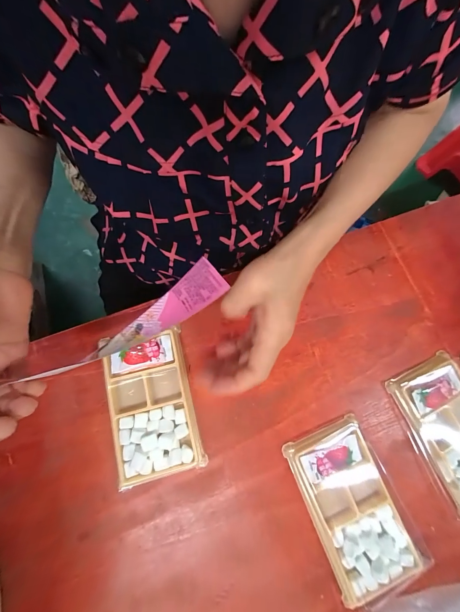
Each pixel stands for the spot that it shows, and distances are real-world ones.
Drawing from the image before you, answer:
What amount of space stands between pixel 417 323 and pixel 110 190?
0.341 m

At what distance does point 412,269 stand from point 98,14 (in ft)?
1.147

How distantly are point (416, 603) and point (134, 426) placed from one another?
10.79 inches

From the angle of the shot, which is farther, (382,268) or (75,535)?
(382,268)

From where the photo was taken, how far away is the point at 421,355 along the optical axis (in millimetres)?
298

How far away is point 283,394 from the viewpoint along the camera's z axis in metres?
0.277

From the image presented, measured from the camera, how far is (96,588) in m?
0.230

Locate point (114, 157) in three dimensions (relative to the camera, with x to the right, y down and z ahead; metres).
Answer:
(-0.088, -0.113, 0.210)

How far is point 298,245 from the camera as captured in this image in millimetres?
215

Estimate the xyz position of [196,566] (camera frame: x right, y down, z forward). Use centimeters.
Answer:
(-2.9, 22.7, 24.0)

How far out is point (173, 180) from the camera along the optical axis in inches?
8.51

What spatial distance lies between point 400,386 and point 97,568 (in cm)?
32.2

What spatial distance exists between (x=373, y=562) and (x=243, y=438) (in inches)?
5.76

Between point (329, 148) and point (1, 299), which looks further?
point (329, 148)

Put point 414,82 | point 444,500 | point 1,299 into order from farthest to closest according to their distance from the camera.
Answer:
point 444,500 → point 414,82 → point 1,299

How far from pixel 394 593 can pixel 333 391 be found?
16.2 centimetres

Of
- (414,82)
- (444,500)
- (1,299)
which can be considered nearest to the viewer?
(1,299)

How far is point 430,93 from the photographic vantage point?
230 millimetres

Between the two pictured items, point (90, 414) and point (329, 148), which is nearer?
point (329, 148)

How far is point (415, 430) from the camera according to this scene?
0.269 metres

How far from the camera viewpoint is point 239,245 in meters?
0.284

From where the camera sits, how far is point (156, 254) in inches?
13.60

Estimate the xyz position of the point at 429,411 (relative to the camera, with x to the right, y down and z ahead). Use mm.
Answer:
(196, 104, 271)
